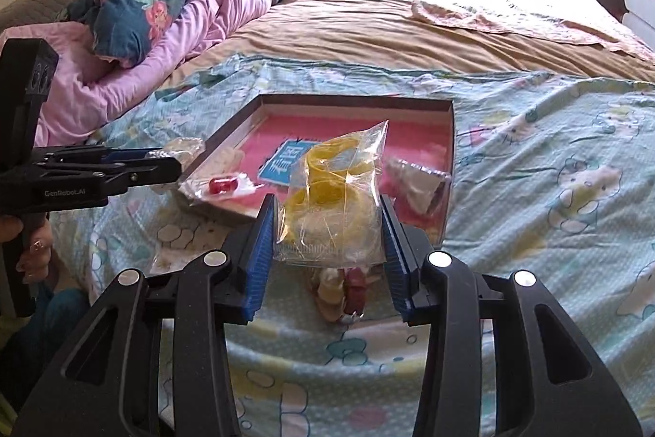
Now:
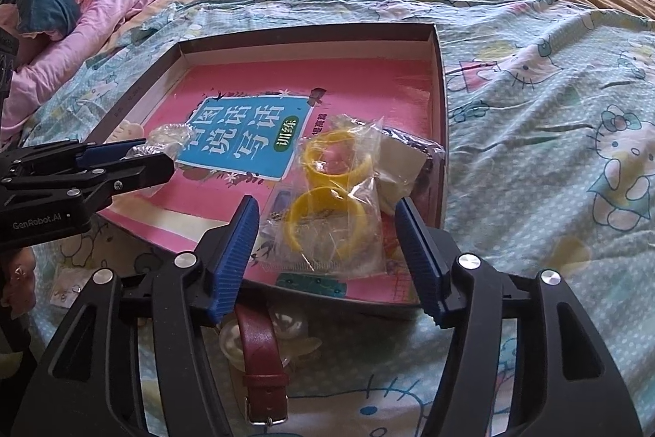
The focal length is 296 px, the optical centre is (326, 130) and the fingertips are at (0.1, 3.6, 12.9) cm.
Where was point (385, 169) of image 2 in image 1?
[416, 186]
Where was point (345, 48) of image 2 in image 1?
[389, 114]
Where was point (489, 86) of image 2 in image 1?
[486, 143]
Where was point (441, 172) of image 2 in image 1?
[448, 192]
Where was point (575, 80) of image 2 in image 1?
[550, 138]
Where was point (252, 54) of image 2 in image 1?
[319, 111]
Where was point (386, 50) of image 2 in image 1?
[418, 116]
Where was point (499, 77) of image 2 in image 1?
[494, 137]
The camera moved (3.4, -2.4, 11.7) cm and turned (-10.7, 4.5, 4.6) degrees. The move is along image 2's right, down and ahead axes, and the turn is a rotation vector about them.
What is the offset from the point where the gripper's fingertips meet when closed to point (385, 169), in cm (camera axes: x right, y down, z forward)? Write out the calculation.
Same point in image 1: (416, 186)
Lens distortion: too large to triangulate
Depth ≈ 14.9 cm
Right of the camera = (x - centre x) * depth / focal length = (385 - 326) * 14.9 / 296 = 3.0 cm
Down from the camera = (y - centre y) * depth / focal length = (169 - 130) * 14.9 / 296 = 2.0 cm
Offset = (right, down, depth) - fingertips = (3.0, 2.0, 14.9) - (0.1, 3.6, 12.9) = (2.9, -1.6, 2.0) cm
Is that point where the fingertips would close? no
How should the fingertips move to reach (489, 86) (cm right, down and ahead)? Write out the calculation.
Same point in image 1: (486, 143)
Lens distortion: too large to triangulate
Depth ≈ 20.5 cm
Right of the camera ≈ 12.8 cm
Down from the camera ≈ -3.4 cm
Offset = (right, down, depth) - fingertips = (12.8, -3.4, 20.5) - (0.1, 3.6, 12.9) = (12.7, -7.0, 7.6) cm
Is that point where the fingertips would close? no
